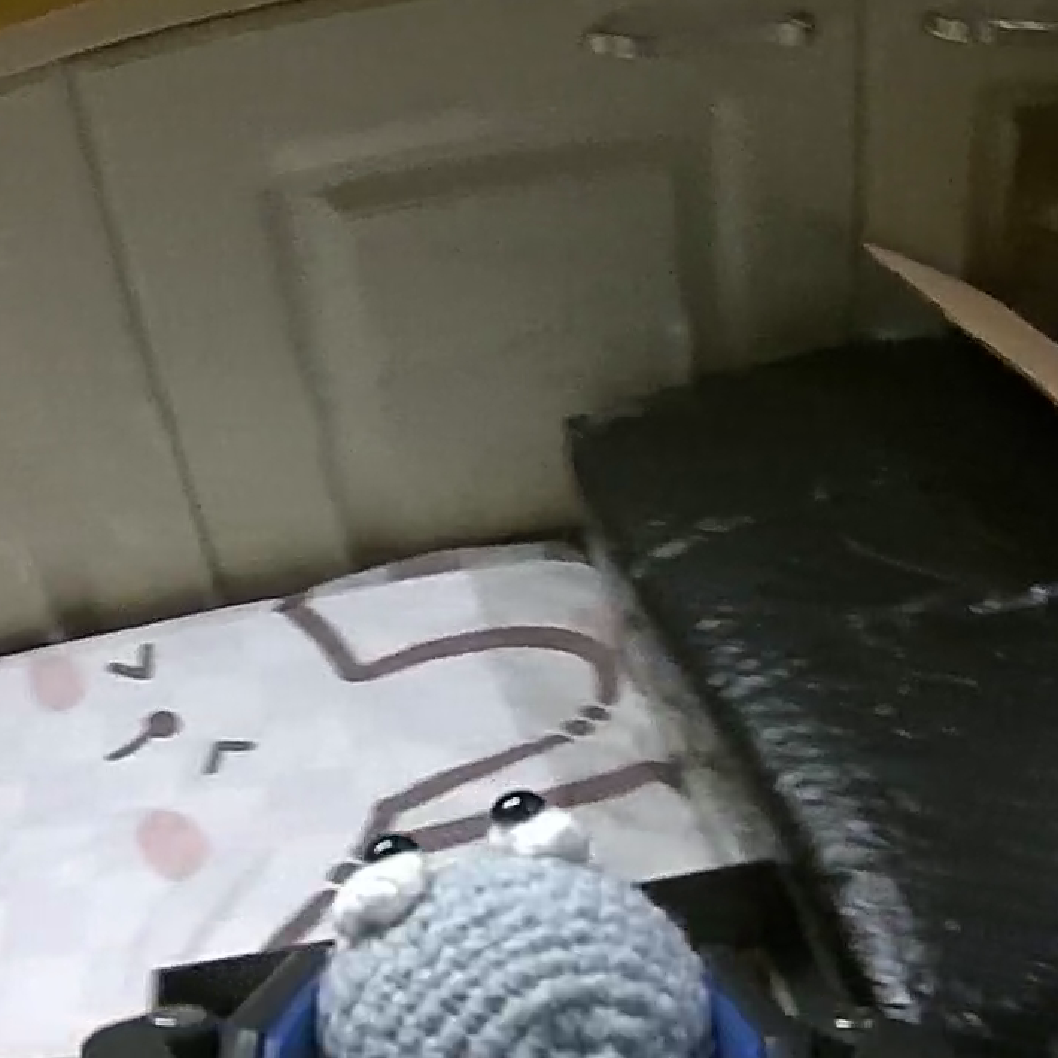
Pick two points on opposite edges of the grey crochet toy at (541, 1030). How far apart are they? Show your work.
Physical size ≈ 4.1 cm
Edges: (321, 1054), (711, 1013)
Size in the image = √((711 - 321)² + (1054 - 1013)²) = 392 px
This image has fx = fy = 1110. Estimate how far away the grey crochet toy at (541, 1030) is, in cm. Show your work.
Distance from the camera = focal length · physical size / size in the image = 1110 · 4.1 / 392 = 11.6 cm
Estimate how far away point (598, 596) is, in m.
0.542
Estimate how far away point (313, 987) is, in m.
0.118
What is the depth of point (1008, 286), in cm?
53.4
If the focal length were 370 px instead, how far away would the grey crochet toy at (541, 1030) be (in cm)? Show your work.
Distance from the camera = focal length · physical size / size in the image = 370 · 4.1 / 392 = 3.9 cm
